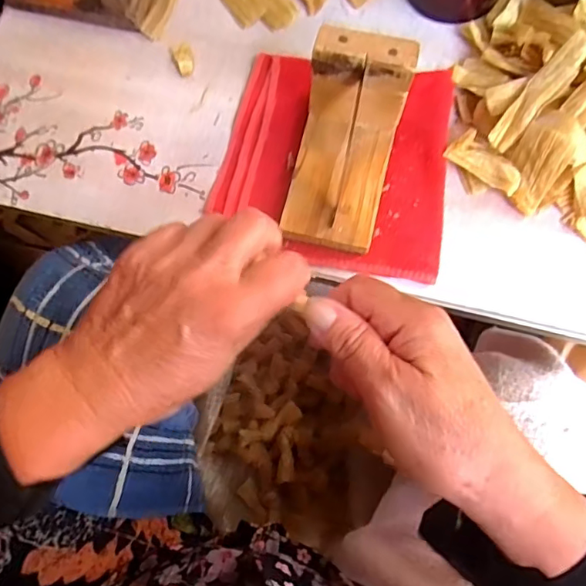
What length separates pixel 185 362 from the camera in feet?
0.827

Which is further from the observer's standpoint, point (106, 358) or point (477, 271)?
point (477, 271)

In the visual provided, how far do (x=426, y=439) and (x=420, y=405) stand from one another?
0.014 meters

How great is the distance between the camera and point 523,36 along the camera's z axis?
37.4 centimetres

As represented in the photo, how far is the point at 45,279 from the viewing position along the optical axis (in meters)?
0.379

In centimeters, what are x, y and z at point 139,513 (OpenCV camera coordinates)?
(-11.1, 16.0, 39.2)

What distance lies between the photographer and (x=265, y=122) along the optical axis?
386 mm

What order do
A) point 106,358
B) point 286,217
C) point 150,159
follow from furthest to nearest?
point 150,159 > point 286,217 > point 106,358

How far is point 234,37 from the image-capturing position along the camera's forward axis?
1.362ft

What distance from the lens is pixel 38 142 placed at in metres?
0.400

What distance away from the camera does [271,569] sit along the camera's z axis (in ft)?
0.920

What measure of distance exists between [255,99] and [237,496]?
39.2 centimetres

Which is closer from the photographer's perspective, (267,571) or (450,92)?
(267,571)

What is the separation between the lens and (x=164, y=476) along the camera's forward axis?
0.409m

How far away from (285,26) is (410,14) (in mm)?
98

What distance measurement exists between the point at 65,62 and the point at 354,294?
0.316 meters

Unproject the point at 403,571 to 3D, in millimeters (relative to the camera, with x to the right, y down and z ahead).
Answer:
(76, 191, 368)

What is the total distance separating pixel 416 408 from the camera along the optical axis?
0.220 m

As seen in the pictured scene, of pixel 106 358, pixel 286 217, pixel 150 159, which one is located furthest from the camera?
pixel 150 159

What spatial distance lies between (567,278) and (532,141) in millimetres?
94

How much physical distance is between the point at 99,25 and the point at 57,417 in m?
0.321

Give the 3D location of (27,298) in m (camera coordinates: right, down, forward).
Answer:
(-0.185, 0.004, 0.374)

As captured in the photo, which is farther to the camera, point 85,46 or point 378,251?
point 85,46
